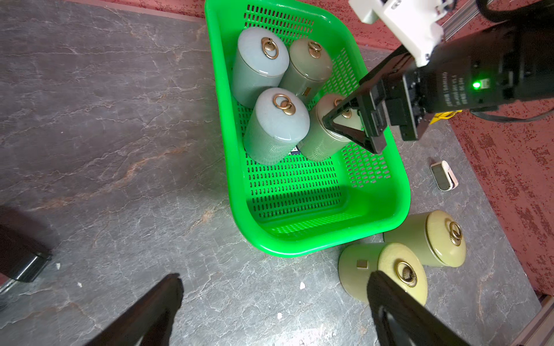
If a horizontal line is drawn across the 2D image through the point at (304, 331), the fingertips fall above it.
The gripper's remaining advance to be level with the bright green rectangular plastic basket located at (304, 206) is 21 cm.
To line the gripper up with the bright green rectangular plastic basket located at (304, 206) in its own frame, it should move 5 cm right and 11 cm down.
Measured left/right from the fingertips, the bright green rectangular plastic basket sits 5 cm right.
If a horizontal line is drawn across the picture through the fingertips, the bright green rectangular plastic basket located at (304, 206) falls above it.
